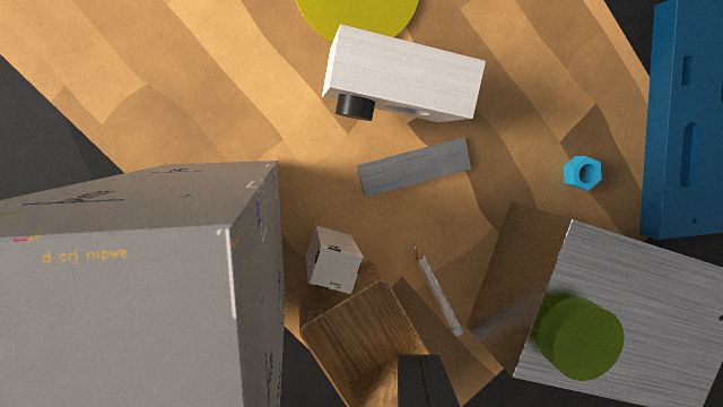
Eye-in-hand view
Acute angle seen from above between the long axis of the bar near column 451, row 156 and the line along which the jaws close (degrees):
14
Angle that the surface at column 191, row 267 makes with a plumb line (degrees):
90
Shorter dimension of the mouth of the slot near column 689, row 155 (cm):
1.5
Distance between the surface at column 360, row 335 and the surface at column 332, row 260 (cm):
11.0
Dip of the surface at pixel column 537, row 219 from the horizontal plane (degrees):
90
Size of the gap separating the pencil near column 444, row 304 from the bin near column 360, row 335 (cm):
2.9
